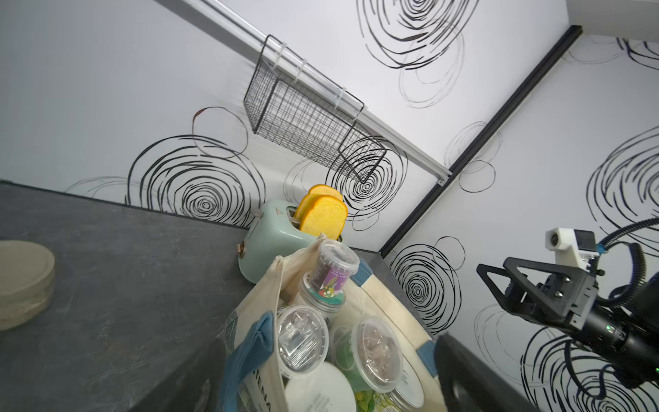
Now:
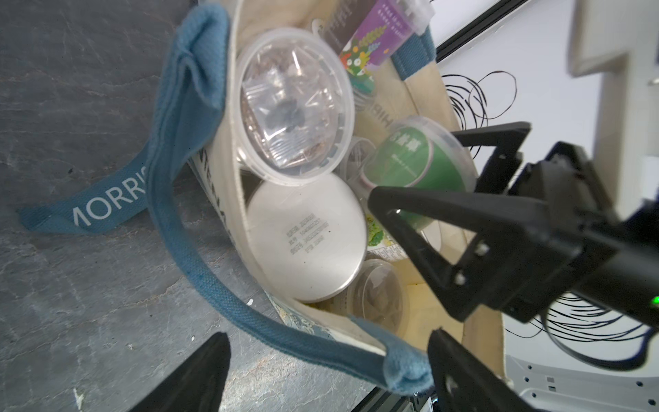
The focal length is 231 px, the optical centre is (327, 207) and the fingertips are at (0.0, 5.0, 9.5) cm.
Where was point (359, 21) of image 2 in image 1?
[324, 277]
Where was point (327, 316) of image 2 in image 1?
out of view
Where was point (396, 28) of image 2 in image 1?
[342, 275]
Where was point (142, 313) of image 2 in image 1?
out of view
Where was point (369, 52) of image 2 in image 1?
[333, 286]
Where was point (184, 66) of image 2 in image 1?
[257, 336]
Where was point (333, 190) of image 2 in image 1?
[328, 373]
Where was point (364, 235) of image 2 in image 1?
[355, 402]
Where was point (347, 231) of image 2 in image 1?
[342, 401]
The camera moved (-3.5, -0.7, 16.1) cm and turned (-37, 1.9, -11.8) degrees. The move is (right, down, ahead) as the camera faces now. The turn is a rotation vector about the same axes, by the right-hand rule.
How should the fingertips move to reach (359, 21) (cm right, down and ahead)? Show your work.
Same point in image 1: (324, 277)
Lens distortion: small, but non-square pixels can throw off triangulation
Depth by eye ~ 16.8 cm
Right of the camera ~ 2.4 cm
Down from the camera ~ -12.8 cm
From the fingertips = (right, down, depth) - fingertips = (2.4, -12.8, 16.8) - (0.0, 5.0, 9.5) = (2.4, -17.8, 7.3) cm
Would the fingertips close on that exact spot? no
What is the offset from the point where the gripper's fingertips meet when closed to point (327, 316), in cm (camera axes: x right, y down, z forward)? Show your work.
Same point in image 1: out of view, so can't triangulate
Depth by eye ~ 12.2 cm
Right of the camera ~ 0.0 cm
Down from the camera ~ 5.4 cm
From the fingertips = (right, down, depth) - fingertips = (0.0, 5.4, 12.2) - (0.0, 5.0, 9.5) = (0.0, 0.4, 2.7) cm
Would the fingertips close on that exact spot? no
